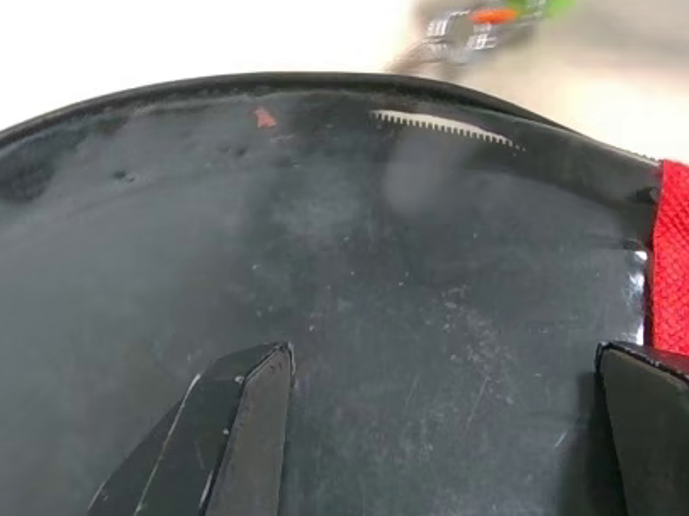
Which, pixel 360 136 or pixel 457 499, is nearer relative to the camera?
pixel 457 499

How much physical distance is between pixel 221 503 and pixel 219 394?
0.02m

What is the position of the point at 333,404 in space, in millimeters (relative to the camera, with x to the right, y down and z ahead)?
(-2, 24, 108)

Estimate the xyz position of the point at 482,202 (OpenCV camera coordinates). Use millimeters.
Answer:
(27, -10, 130)

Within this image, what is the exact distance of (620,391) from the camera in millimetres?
95

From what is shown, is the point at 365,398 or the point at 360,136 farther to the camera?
the point at 360,136

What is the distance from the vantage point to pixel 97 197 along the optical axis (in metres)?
0.14

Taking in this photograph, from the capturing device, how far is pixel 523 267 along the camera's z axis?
0.391 ft

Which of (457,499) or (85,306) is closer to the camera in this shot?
(457,499)

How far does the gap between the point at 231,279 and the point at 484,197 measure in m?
0.05

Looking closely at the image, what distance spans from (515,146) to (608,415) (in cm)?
5.9

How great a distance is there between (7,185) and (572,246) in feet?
0.37

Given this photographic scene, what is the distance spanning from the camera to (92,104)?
0.498 ft

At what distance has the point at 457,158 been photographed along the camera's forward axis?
13.7 centimetres

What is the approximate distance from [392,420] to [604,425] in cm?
3.3

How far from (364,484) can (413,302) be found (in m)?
0.03

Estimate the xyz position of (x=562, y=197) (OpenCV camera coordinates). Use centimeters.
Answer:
(4.2, -1.1, 12.7)

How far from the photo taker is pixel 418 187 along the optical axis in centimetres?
13.4

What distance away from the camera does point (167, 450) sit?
0.230ft

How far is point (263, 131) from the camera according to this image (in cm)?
14.9

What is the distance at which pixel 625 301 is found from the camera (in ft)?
0.36
